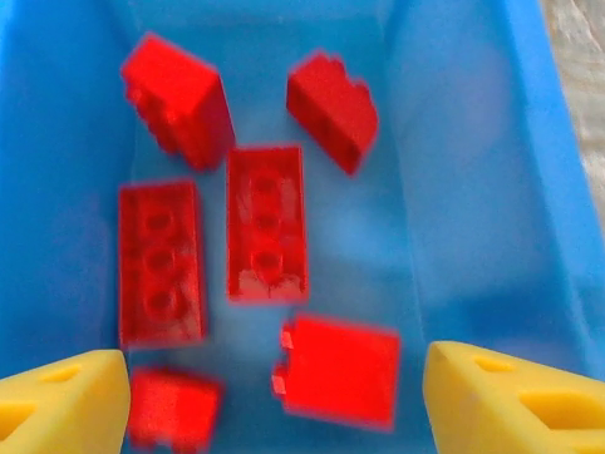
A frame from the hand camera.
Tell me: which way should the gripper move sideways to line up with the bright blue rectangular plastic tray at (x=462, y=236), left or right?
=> right
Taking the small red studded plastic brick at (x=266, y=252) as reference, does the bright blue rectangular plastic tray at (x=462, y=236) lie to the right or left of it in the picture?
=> right
